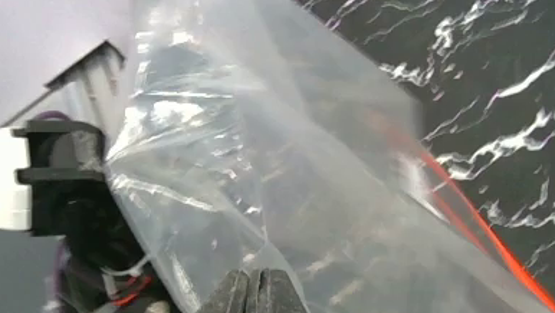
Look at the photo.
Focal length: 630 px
1. What's the distance from my viewpoint to the point at x=373, y=16?
about 0.59 meters
2. camera to the point at x=95, y=35 distance pls
about 0.75 meters
3. I'm checking: the point at x=551, y=39 further than 0.7 meters from the camera? (Y/N)
N
